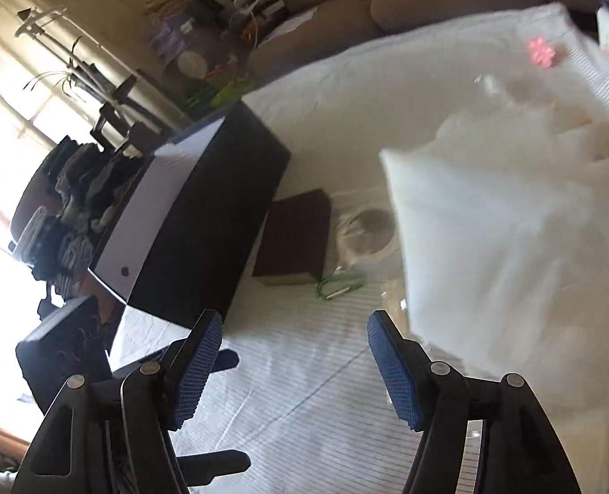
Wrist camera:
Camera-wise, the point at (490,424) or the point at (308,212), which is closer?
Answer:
The point at (490,424).
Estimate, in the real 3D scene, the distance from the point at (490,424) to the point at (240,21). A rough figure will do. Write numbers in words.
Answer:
One hundred fifty-three centimetres.
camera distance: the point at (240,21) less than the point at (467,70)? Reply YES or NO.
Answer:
NO.
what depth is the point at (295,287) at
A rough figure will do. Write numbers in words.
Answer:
Twenty-eight centimetres.
